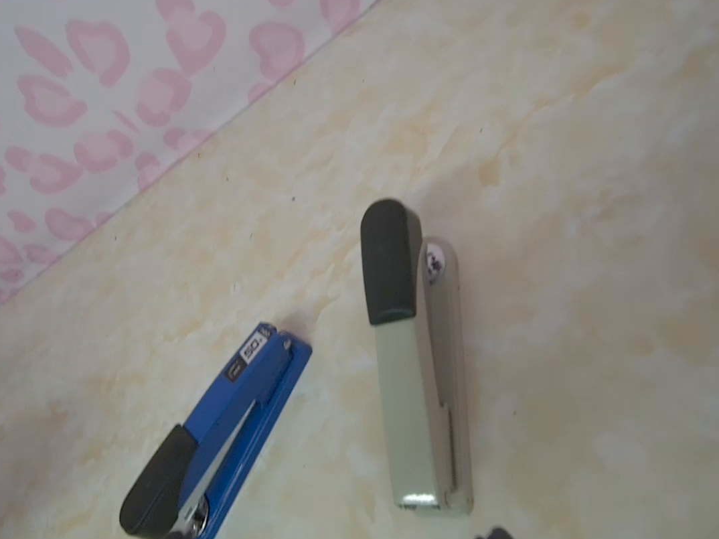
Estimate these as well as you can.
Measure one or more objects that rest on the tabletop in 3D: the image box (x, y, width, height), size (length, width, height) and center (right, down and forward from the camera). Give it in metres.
- gray stapler: [360, 199, 113, 316], [0.145, 0.029, 0.066], [0.030, 0.039, 0.236] m

